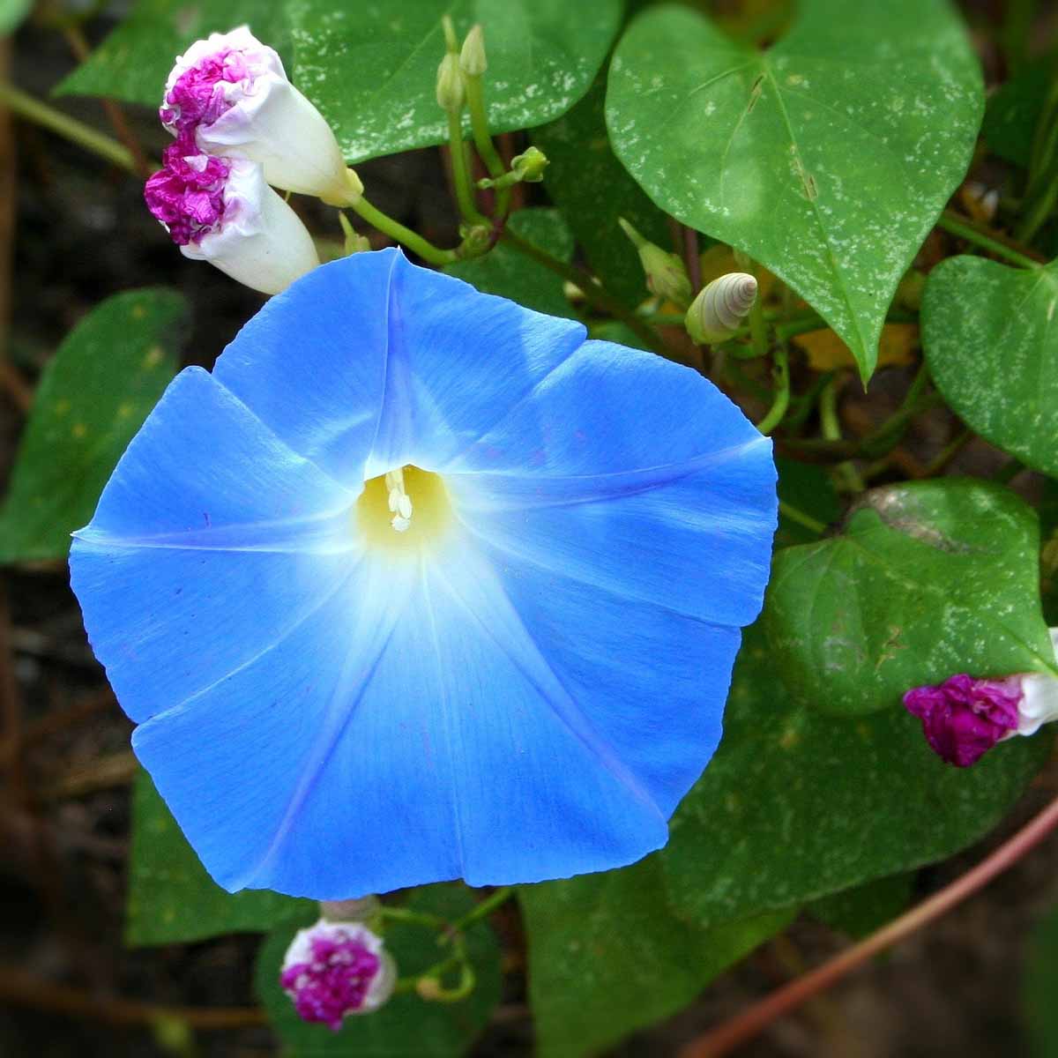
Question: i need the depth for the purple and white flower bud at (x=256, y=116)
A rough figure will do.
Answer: 23 centimetres or so.

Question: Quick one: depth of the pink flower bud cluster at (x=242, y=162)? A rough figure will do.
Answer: The pink flower bud cluster at (x=242, y=162) sits about 23 centimetres away.

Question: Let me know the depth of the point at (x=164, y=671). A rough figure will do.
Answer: Close to 23 centimetres.

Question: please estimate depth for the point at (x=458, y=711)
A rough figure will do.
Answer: 24 centimetres.

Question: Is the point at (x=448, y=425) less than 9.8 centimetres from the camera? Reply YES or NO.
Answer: NO.

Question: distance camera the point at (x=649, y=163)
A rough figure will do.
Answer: That's 23 centimetres.

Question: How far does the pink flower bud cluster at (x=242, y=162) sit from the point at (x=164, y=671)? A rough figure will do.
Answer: It comes to 6 centimetres.

